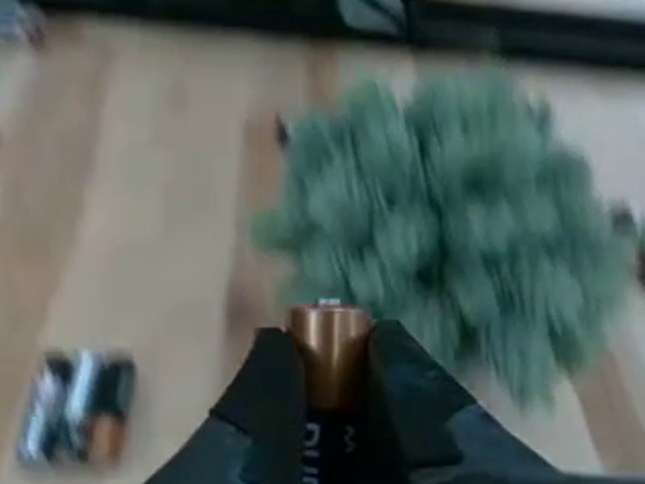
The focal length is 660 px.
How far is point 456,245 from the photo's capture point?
22.5cm

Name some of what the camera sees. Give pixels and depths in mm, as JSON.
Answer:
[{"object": "copper-topped battery", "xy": [326, 413], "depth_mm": 84}]

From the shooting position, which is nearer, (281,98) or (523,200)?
(523,200)

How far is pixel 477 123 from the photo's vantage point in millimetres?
239

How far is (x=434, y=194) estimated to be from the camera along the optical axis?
229 mm

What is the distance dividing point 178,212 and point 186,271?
4.7cm

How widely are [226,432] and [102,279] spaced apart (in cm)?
28.8

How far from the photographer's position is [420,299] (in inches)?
8.89

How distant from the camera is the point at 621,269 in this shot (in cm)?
24.9

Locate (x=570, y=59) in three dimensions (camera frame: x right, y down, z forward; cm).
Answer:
(20.0, -14.9, 57.5)

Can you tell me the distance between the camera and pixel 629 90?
0.568 m

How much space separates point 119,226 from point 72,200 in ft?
0.118

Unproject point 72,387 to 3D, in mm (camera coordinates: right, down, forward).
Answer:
(-109, 63, 275)

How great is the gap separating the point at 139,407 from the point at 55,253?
108 millimetres

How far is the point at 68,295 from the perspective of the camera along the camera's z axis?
12.79 inches

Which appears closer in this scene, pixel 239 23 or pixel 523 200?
pixel 523 200

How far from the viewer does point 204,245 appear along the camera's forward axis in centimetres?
36.6

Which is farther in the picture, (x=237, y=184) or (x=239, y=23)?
(x=239, y=23)
